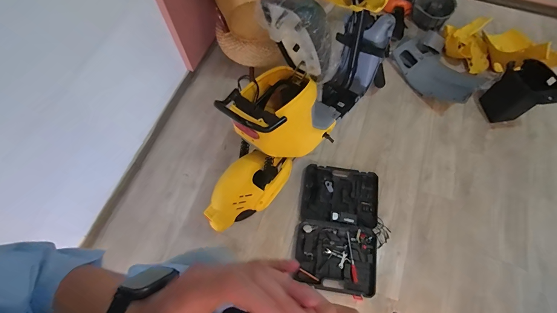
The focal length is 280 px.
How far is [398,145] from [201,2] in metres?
1.407

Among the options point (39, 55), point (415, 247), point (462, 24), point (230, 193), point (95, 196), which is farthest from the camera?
point (462, 24)

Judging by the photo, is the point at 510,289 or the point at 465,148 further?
the point at 465,148

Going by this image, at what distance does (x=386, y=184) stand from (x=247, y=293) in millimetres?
1568

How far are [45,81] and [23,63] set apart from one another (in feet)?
0.310

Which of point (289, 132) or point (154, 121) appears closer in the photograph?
point (289, 132)

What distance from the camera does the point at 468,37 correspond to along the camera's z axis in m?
1.871

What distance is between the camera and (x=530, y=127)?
5.339ft

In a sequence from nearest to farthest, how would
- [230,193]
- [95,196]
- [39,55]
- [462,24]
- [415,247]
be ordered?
[39,55], [230,193], [95,196], [415,247], [462,24]

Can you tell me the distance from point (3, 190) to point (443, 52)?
2.449m

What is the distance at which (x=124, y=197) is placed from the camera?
1541 millimetres

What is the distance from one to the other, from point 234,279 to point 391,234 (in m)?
1.502

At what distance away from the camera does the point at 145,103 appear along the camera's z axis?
149.3cm

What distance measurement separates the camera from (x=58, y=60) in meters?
1.005

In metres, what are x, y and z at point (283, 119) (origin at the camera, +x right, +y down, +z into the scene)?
(0.020, -0.140, 1.059)

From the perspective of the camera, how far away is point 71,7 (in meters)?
0.937

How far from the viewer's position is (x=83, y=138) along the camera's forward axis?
1259 millimetres

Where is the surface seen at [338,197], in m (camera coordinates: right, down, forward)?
(0.342, 0.233, 1.566)

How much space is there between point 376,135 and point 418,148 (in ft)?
0.842

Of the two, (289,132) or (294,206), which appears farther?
(294,206)

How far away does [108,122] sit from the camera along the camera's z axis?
134.4 cm

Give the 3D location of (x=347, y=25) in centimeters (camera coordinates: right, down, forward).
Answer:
(35.8, -67.5, 145.5)

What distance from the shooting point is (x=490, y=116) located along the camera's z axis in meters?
1.663
